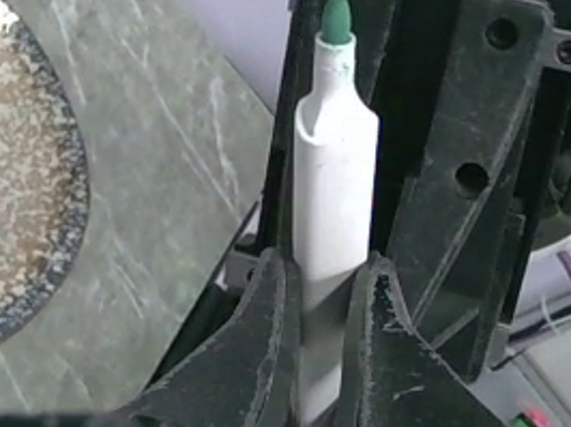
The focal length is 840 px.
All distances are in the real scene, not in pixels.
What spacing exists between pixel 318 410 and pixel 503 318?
0.314 feet

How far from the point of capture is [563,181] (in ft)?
1.050

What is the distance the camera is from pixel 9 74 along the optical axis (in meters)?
0.503

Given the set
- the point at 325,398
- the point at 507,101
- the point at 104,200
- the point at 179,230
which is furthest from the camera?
the point at 179,230

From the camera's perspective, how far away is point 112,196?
0.541 m

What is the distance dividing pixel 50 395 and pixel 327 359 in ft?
1.092

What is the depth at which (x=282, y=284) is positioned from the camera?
126mm

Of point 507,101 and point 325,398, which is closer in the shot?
point 325,398

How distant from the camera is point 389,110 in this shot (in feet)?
0.654

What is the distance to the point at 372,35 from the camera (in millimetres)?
187

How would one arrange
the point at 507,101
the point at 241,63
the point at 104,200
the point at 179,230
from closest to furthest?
the point at 507,101 < the point at 104,200 < the point at 179,230 < the point at 241,63

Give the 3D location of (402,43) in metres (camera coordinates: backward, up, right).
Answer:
(-0.195, 0.040, 0.028)

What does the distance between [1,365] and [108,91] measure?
0.225 metres

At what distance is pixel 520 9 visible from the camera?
178 millimetres

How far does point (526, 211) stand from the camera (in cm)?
20.2

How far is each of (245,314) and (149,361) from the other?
40.2cm

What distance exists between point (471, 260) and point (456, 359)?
1.01 inches

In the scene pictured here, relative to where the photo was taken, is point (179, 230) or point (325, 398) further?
point (179, 230)

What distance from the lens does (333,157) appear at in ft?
0.409

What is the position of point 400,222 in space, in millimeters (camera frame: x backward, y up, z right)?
(-176, -2, 24)

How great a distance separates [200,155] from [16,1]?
6.49 inches

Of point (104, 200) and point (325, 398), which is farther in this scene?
point (104, 200)

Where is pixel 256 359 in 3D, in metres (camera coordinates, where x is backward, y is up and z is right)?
(-0.097, -0.016, -0.003)
